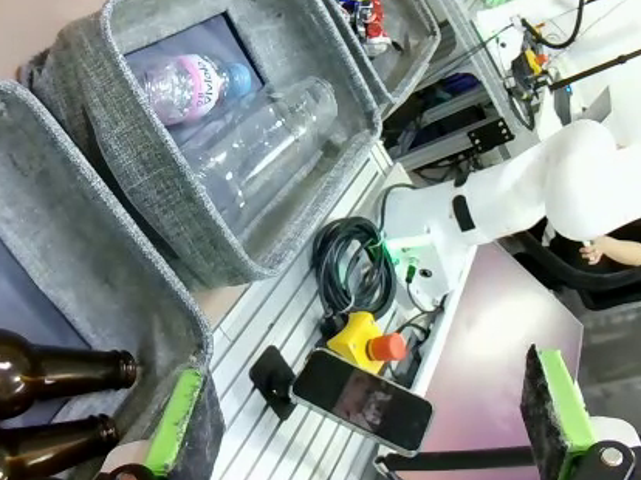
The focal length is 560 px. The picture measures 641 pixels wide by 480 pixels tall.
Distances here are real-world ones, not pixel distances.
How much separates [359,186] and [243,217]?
0.462 m

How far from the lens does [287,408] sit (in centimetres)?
68.9

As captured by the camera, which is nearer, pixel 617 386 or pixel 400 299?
pixel 400 299

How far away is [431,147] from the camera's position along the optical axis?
2.154m

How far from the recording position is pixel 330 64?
0.574 m

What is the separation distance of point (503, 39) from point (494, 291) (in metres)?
1.131

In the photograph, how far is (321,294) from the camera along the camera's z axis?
2.602ft

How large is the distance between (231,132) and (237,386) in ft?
0.996

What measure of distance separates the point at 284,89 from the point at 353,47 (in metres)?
0.096

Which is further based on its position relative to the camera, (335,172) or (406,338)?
(406,338)

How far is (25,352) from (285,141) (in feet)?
0.980

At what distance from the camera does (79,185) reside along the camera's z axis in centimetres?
31.8

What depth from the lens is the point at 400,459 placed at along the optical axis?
0.623 m

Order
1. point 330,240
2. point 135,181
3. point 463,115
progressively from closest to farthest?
1. point 135,181
2. point 330,240
3. point 463,115

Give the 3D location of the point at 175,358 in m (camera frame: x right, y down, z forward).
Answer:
(-0.097, 0.081, 0.367)

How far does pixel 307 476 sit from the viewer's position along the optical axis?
69.5 cm

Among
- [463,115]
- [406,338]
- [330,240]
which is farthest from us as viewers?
[463,115]

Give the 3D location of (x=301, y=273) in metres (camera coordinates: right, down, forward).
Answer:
(-0.026, 0.046, 0.779)

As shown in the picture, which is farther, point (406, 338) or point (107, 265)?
point (406, 338)

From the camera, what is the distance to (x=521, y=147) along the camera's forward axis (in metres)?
1.876

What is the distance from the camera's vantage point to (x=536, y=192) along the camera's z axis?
781mm

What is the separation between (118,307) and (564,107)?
7.373 feet

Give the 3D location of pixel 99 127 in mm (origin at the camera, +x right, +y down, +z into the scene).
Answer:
(-145, -74, 345)
